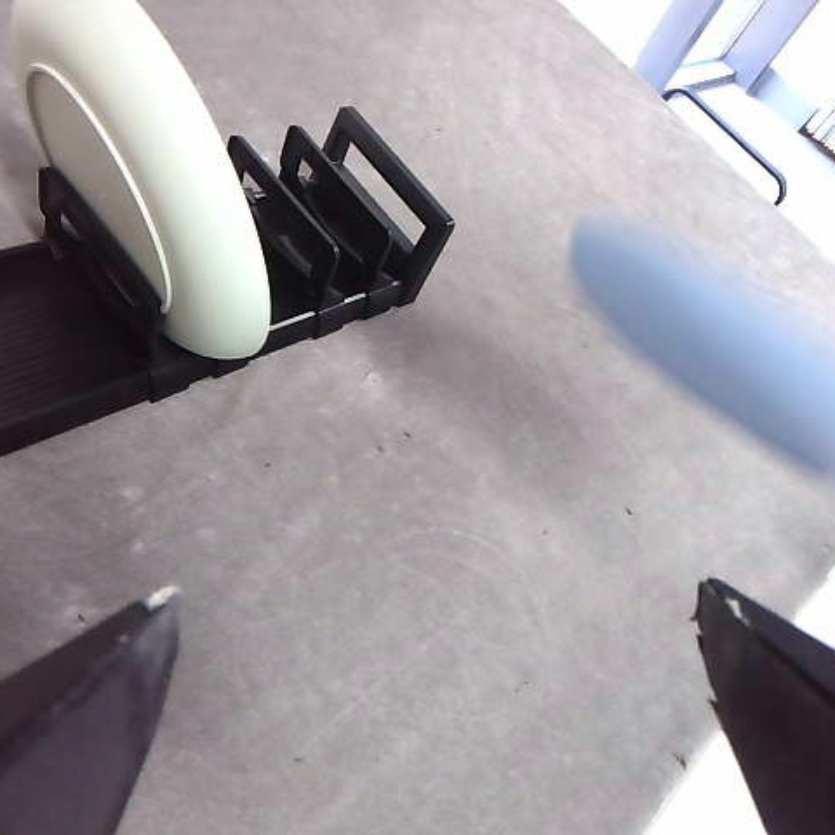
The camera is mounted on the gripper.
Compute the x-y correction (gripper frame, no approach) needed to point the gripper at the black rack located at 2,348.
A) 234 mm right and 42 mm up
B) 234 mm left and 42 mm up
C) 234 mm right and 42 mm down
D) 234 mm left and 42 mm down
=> D) 234 mm left and 42 mm down
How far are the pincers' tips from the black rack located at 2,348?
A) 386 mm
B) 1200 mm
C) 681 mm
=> A) 386 mm
